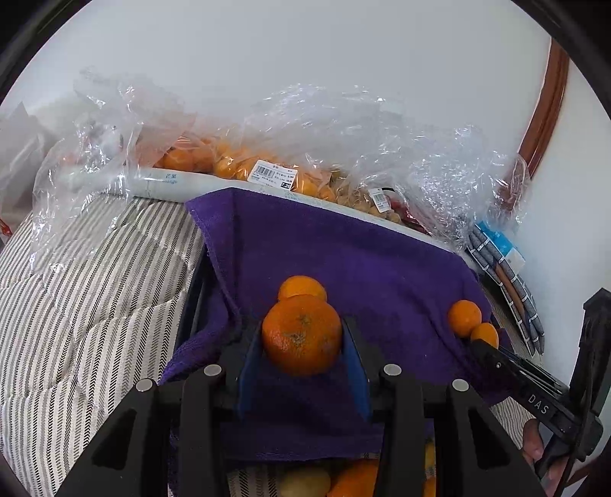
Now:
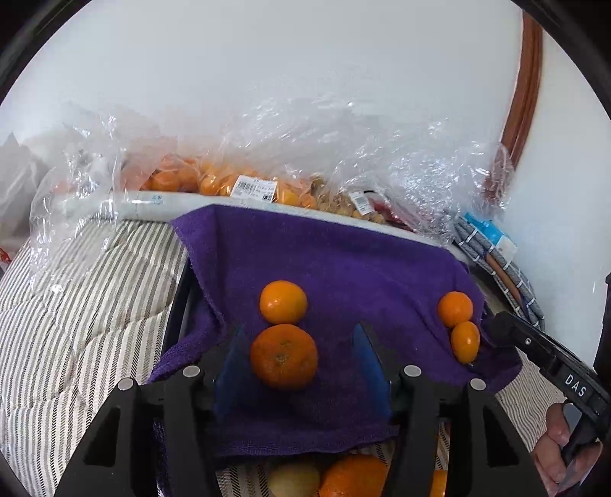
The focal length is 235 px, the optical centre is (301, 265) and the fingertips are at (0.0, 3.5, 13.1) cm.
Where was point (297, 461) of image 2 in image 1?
[308, 466]
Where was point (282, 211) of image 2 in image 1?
[302, 201]
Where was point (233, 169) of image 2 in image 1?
[251, 153]
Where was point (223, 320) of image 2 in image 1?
[239, 314]
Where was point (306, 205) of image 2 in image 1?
[324, 197]
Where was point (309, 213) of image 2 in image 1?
[328, 206]
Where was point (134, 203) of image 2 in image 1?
[147, 180]
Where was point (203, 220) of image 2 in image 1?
[221, 204]
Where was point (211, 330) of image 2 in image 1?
[227, 324]
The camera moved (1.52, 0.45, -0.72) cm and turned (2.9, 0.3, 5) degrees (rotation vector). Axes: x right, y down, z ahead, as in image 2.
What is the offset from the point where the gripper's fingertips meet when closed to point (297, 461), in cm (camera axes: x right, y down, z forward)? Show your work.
In image 1: (308, 466)
Lens distortion: too large to triangulate
Estimated depth ≈ 9.8 cm
Right of the camera ≈ -0.3 cm
Down from the camera ≈ 11.1 cm
Offset = (right, down, depth) - fingertips = (-0.3, 11.1, 9.8) - (0.0, 3.5, 13.1) = (-0.3, 7.6, -3.3) cm
Would closing now pinch that exact spot? no
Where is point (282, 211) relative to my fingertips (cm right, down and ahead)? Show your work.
In image 1: (302, 201)
Lens distortion: small
Without the rotation = (302, 201) rotated by (-2.9, -0.3, -5) degrees = (296, 214)
Disparity in x = 296 - 282 = 14 px
Pixels from centre = 296 - 301 = -5 px
Depth = (focal length × move right - pixels from centre × move ahead) / disparity = (235 × 1.52 - (-5) × (-0.72)) / 14 = (357.2 - 3.6) / 14 = 353.6 / 14 = 25.3 cm
Right of the camera ≈ -2.2 cm
Down from the camera ≈ -5.9 cm
Offset = (right, down, depth) - fingertips = (-2.2, -5.9, 25.3) - (0.0, 3.5, 13.1) = (-2.2, -9.4, 12.2) cm
Would closing now pinch that exact spot? no
